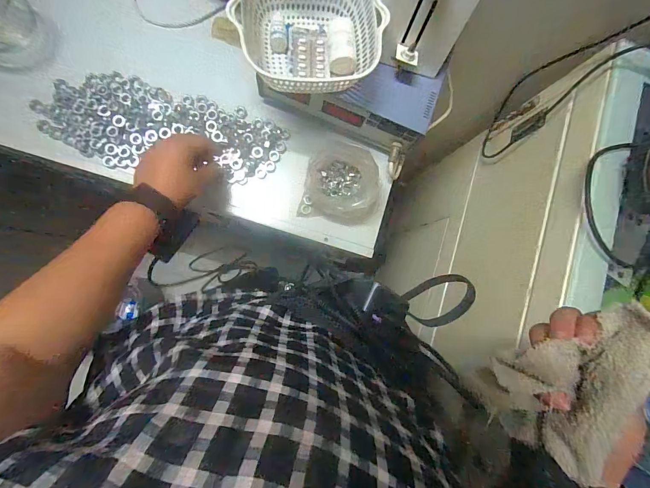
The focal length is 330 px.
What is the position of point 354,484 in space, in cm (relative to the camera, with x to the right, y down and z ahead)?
(1.5, 12.2, 16.9)

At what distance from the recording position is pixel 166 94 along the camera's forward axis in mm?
525

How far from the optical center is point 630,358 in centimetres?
19.7

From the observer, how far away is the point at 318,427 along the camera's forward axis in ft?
0.598

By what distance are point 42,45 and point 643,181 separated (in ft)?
3.001

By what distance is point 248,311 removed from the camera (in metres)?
0.321

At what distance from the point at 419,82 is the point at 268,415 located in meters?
0.473

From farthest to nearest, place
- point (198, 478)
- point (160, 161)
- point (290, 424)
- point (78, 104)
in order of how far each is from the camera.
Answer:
point (78, 104), point (160, 161), point (290, 424), point (198, 478)

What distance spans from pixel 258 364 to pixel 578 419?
0.696ft

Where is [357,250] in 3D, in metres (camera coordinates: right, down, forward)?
(0.054, 0.011, 0.552)

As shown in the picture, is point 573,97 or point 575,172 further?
point 573,97

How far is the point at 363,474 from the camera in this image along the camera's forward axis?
176mm

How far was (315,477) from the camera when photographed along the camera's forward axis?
158mm

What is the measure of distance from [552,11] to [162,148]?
806 mm

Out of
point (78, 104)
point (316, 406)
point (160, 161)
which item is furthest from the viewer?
point (78, 104)

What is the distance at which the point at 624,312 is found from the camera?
21.5 cm

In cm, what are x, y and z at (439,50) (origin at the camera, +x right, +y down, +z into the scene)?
(15.4, -26.0, 44.6)

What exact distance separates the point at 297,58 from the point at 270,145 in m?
0.133

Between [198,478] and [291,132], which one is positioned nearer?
[198,478]

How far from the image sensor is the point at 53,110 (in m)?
0.500

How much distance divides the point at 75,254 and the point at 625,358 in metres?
0.419

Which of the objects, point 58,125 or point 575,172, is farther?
point 58,125

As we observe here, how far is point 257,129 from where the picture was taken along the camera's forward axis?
0.533 meters
